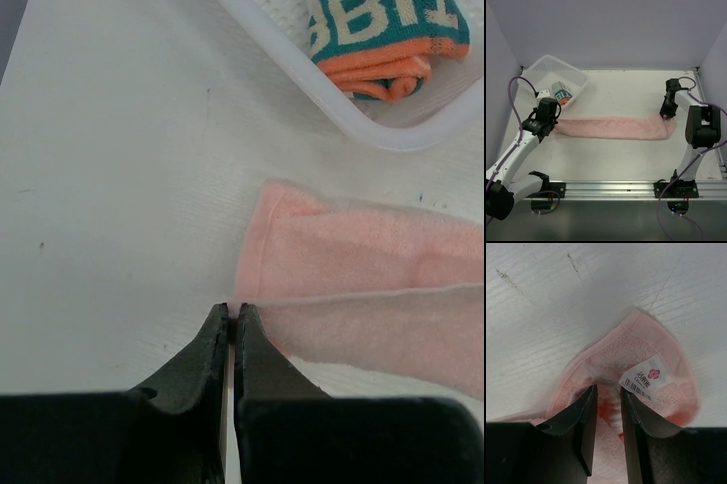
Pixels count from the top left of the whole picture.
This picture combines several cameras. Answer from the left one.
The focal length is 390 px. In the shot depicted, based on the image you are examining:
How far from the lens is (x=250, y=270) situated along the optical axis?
0.930 ft

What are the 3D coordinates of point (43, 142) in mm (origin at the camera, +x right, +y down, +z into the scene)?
(-165, -82, 332)

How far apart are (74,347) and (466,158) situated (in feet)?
1.092

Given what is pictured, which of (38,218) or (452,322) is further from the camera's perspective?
(38,218)

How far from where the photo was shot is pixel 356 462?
3.0 centimetres

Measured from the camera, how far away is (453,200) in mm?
281

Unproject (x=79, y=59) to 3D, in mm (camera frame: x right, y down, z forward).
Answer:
(-136, -152, 333)

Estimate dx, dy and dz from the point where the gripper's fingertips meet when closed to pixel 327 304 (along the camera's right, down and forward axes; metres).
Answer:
(0.059, 0.017, 0.116)

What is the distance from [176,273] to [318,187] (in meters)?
0.127

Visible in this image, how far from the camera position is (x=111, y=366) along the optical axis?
0.308m

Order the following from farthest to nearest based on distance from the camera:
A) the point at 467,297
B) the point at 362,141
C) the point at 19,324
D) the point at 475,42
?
1. the point at 19,324
2. the point at 475,42
3. the point at 467,297
4. the point at 362,141

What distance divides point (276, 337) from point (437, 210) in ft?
0.491

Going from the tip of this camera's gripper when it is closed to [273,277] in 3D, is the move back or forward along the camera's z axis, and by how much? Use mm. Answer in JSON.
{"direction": "forward", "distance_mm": 130}

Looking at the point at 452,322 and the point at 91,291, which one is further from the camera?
the point at 91,291

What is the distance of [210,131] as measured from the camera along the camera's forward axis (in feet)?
1.022

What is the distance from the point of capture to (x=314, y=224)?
267mm

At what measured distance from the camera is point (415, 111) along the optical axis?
28.8 cm

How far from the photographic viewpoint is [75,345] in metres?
0.314

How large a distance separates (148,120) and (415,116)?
0.679 ft

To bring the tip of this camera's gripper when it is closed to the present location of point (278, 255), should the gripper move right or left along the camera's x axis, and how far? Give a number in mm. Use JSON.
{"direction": "right", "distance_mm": 27}

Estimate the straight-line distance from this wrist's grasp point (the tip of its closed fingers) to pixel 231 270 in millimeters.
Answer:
152

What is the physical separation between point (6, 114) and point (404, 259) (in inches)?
13.39

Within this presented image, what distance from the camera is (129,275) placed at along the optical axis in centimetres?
31.2

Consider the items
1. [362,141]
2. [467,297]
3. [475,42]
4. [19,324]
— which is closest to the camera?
[362,141]

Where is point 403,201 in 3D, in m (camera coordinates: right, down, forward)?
(0.120, -0.030, 0.285)

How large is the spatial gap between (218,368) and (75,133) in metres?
0.296
